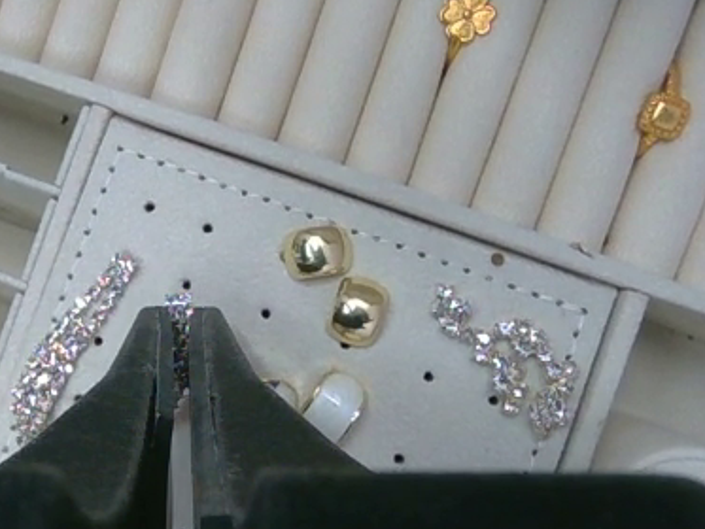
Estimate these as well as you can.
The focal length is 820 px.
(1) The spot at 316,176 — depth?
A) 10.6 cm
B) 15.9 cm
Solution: B
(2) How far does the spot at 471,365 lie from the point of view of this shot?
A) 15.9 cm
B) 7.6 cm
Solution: A
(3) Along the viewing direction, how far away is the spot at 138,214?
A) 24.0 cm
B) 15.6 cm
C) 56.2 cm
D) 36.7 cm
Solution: B
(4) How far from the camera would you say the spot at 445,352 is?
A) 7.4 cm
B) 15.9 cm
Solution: B
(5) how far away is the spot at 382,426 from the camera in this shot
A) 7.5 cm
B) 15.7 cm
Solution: B
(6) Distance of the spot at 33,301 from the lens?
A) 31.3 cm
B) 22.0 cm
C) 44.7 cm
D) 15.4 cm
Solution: D
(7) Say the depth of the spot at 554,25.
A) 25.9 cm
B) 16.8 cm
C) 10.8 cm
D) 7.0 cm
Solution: B
